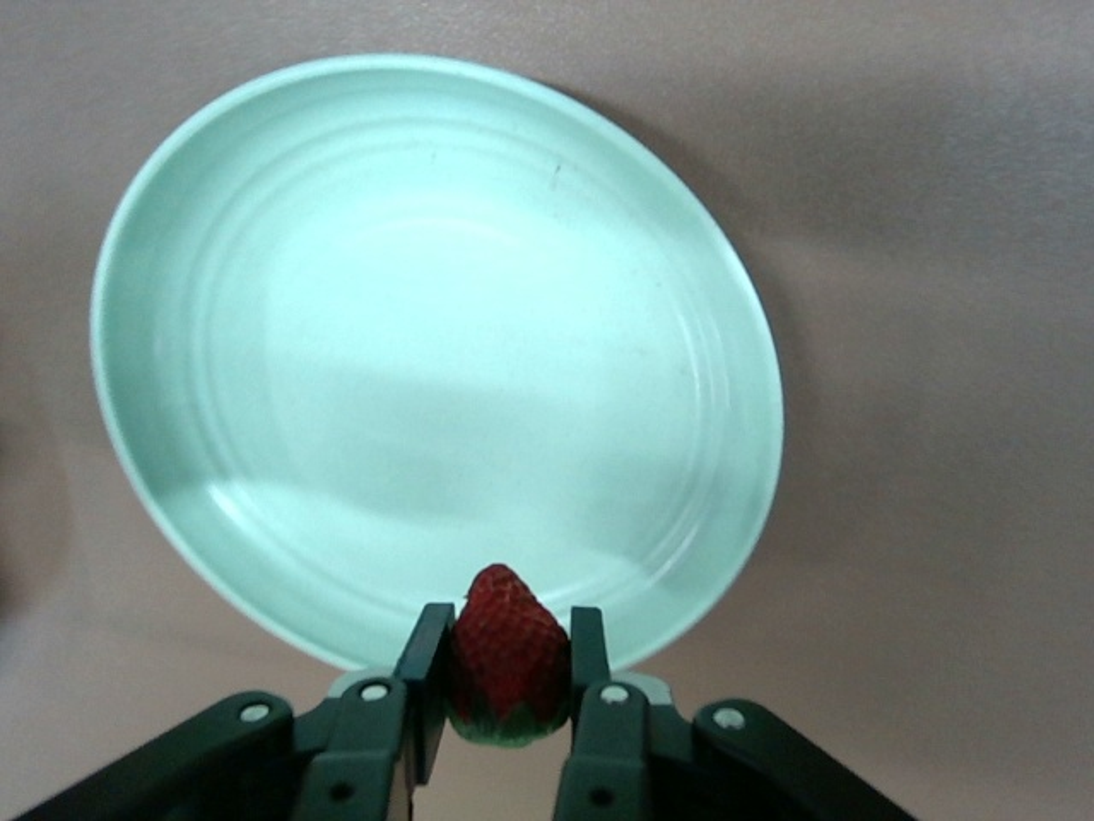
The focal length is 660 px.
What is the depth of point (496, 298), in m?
0.190
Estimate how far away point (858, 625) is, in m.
0.228
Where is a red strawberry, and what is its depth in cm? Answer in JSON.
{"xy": [510, 654], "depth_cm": 13.7}
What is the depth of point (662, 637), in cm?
20.9
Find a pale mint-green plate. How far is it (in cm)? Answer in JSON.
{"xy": [342, 341], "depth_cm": 20.3}
